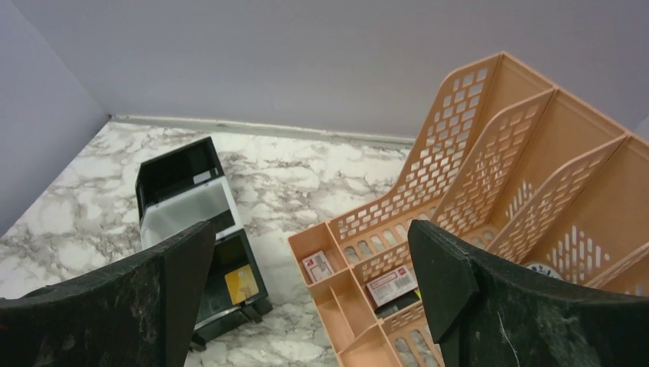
point (524, 209) camera depth = 0.32 meters
camera range to point (411, 18) = 0.51 meters
point (223, 100) → point (138, 130) length = 0.25 meters
closer: point (223, 100) or point (420, 321) = point (420, 321)
point (404, 149) range from camera = 0.68 meters
